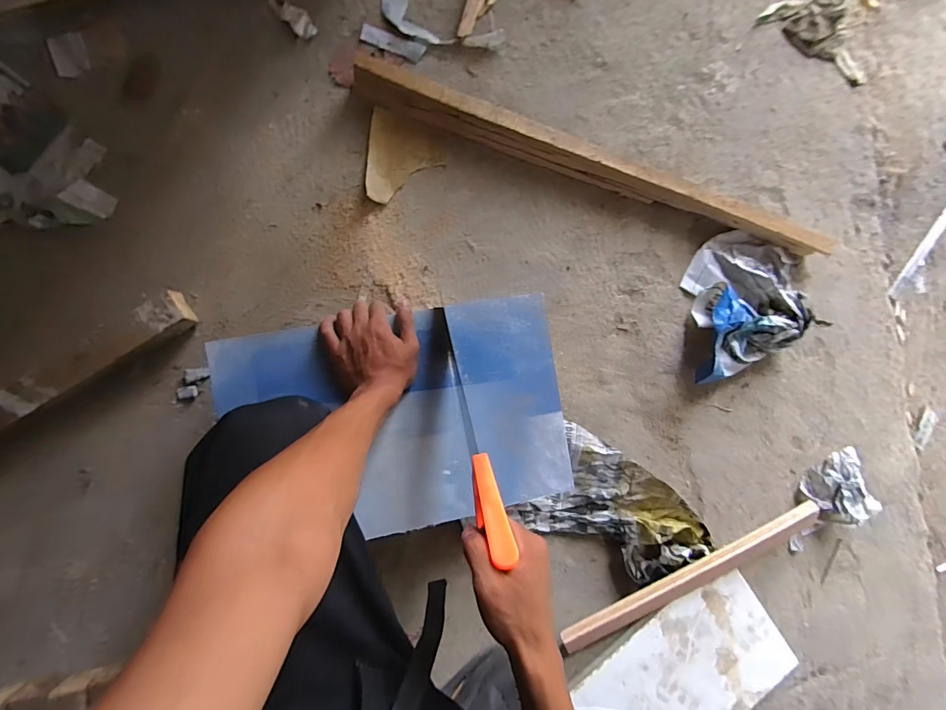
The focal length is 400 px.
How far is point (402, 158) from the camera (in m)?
0.577
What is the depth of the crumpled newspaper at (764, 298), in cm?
64.2
